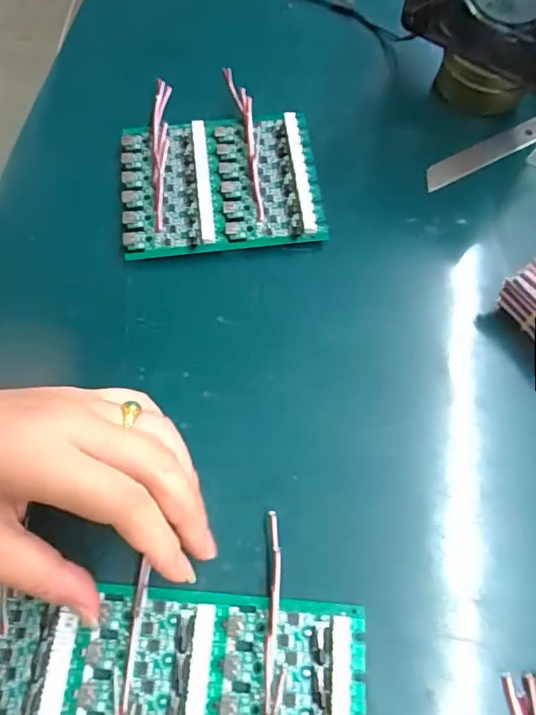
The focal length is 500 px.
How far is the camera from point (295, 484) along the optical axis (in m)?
0.264

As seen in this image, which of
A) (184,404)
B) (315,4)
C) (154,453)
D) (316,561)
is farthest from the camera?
(315,4)

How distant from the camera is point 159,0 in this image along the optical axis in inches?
18.42

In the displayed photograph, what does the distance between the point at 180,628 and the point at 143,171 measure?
269mm

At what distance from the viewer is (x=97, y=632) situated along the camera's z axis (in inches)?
9.21

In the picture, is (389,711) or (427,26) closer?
(389,711)

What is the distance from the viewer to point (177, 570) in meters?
0.219

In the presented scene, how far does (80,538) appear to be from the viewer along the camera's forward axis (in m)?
0.254

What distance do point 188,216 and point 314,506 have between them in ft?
0.619

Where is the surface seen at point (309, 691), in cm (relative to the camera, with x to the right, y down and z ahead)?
(1.9, 14.9, 22.5)

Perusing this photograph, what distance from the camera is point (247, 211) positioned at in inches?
12.52

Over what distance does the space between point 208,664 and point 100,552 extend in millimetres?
74

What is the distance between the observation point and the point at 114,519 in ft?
0.676

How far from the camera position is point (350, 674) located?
0.227m

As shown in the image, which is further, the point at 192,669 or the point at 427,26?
the point at 427,26

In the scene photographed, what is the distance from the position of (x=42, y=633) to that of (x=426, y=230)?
0.307 metres

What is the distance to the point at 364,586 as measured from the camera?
0.799 feet

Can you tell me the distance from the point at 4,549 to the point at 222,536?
0.099 metres

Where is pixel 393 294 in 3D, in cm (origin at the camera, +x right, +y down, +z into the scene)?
(7.8, -3.9, 31.6)

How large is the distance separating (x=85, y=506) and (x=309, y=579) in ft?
0.371

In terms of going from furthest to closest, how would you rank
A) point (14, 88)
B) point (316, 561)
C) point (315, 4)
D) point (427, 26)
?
point (14, 88) > point (315, 4) > point (427, 26) > point (316, 561)

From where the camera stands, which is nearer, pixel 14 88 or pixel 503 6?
pixel 503 6

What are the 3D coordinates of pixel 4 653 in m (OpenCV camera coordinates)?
(-0.122, 0.137, 0.231)
